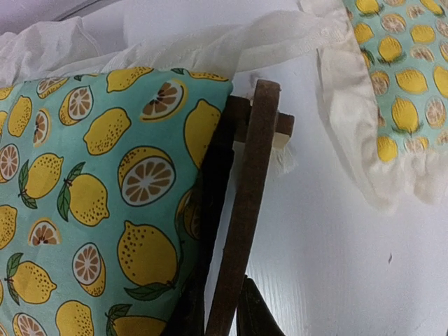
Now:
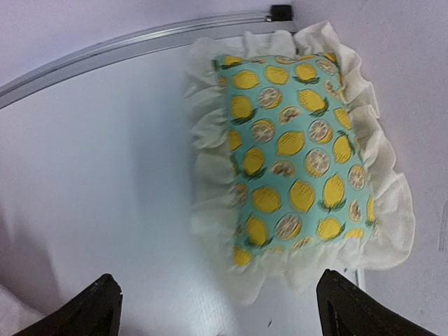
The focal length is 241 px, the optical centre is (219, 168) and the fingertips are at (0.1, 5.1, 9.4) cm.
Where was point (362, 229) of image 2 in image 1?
out of view
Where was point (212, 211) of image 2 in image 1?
[352, 99]
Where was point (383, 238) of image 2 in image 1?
out of view
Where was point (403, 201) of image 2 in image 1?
out of view
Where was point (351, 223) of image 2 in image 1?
out of view
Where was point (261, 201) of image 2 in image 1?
[406, 81]
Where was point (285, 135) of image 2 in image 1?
[416, 27]
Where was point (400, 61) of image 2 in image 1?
out of view
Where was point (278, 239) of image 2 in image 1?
[429, 125]
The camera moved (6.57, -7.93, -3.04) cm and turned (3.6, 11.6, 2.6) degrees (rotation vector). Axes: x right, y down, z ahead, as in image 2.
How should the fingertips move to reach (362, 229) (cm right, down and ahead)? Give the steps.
Match in image 1: out of view, so can't triangulate
Depth by eye ≈ 17.4 cm
Right of the camera ≈ 12.1 cm
Down from the camera ≈ 5.1 cm
From the fingertips = (right, down, depth) - fingertips = (12.1, 5.1, 17.4) - (0.1, 5.1, 9.4) = (12.0, 0.0, 8.0) cm
If I closed now, would that point be between the fingertips? no
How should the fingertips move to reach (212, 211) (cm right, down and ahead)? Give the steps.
Match in image 1: (352, 99)
Lens distortion: too large to triangulate
Depth by eye ≈ 20.0 cm
Right of the camera = (x - centre x) × depth / focal length = (212 - 219) × 20.0 / 241 = -0.6 cm
Down from the camera = (y - centre y) × depth / focal length = (211 - 168) × 20.0 / 241 = 3.6 cm
From the fingertips = (right, down, depth) - fingertips = (-0.6, 3.6, 20.0) - (0.1, 5.1, 9.4) = (-0.7, -1.5, 10.6) cm
If I closed now, would that point be between the fingertips? no
